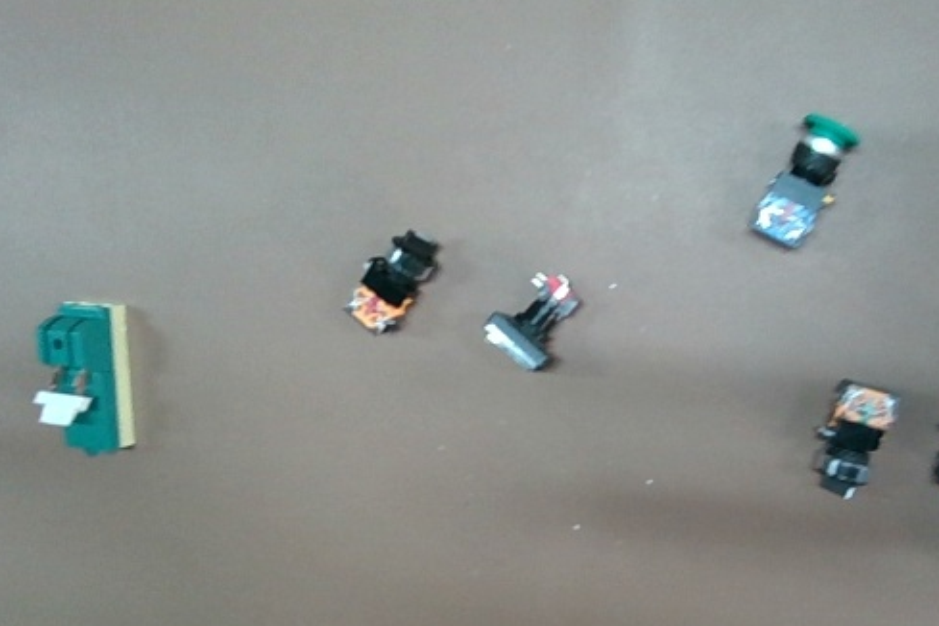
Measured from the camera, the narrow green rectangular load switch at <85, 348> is 58.4 cm away.
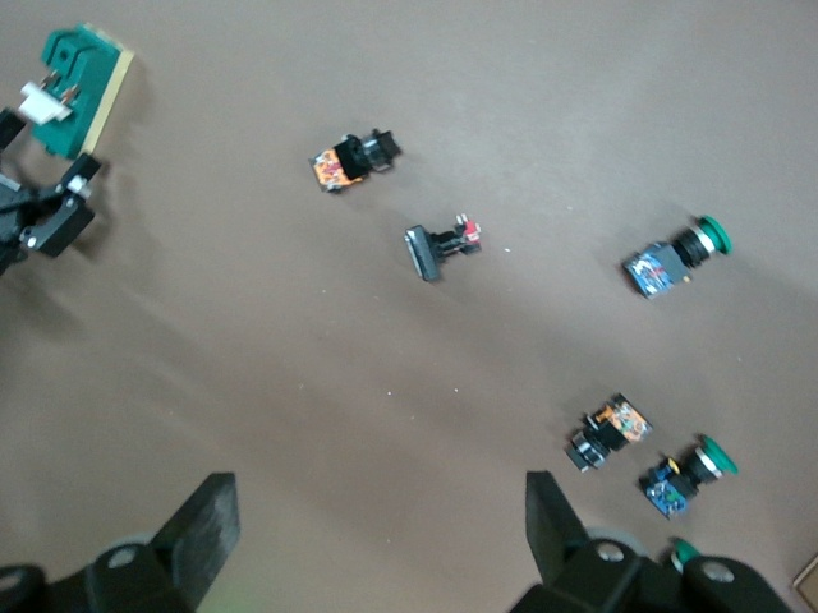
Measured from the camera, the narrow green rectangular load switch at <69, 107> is 46.2 cm away.
